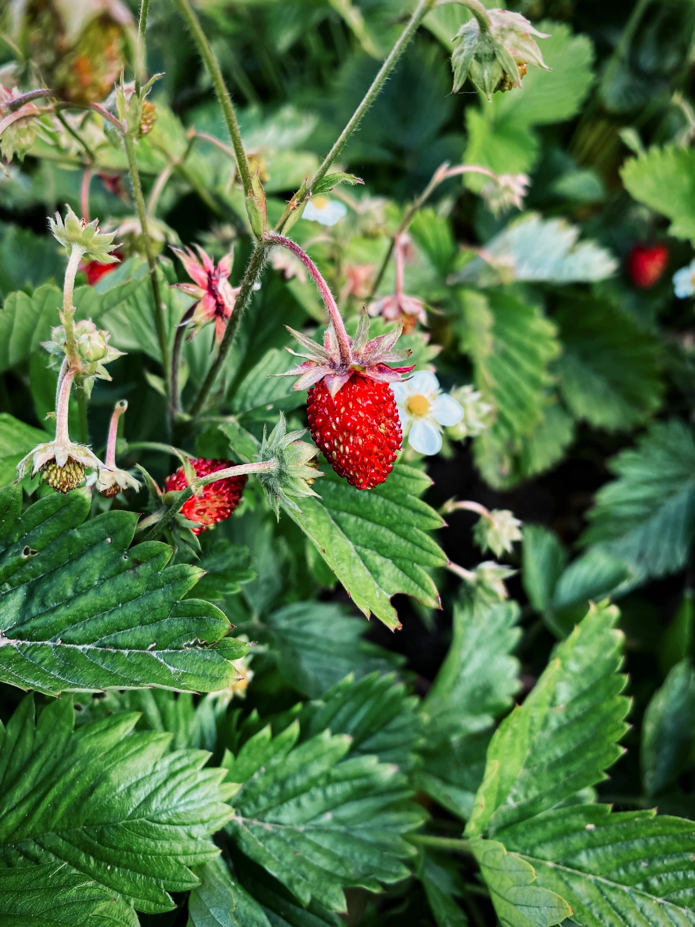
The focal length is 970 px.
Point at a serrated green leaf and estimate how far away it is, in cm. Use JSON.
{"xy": [557, 731], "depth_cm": 15.2}
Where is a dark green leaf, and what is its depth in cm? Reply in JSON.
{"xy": [320, 815], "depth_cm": 14.3}
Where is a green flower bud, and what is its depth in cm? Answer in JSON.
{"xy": [287, 467], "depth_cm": 11.7}
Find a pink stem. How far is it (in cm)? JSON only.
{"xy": [322, 292], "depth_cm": 11.4}
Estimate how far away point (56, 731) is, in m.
0.13
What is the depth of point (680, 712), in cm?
18.5
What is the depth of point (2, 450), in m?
0.13
